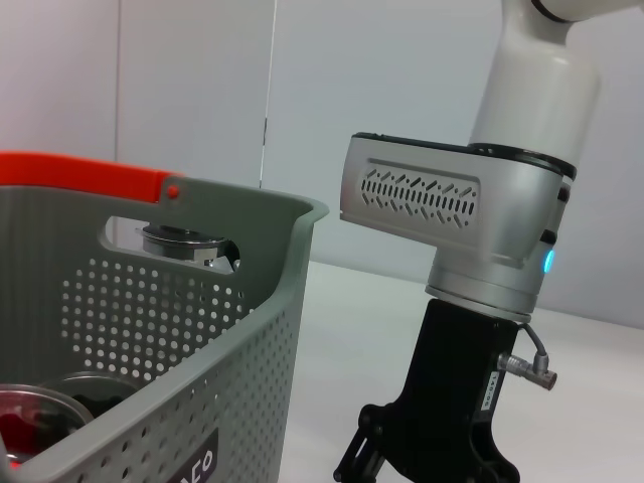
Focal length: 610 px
1. Find the distance between the surface at x=538, y=157 and the camera. (Unit: centimeters)
Around 30.7 centimeters.
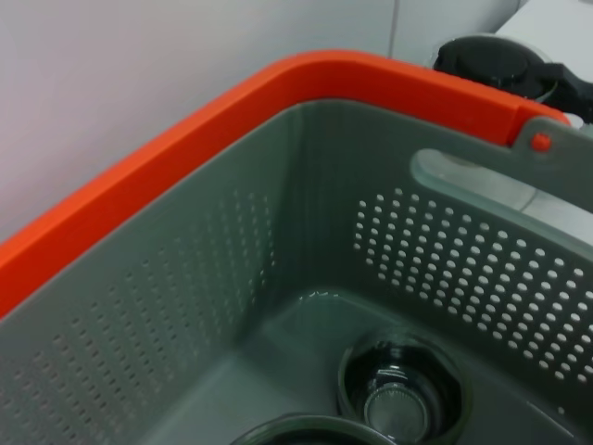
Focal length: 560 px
2. Find the distance between the surface at x=348, y=283 and the camera. (Unit: centimeters)
Around 39.7 centimeters.
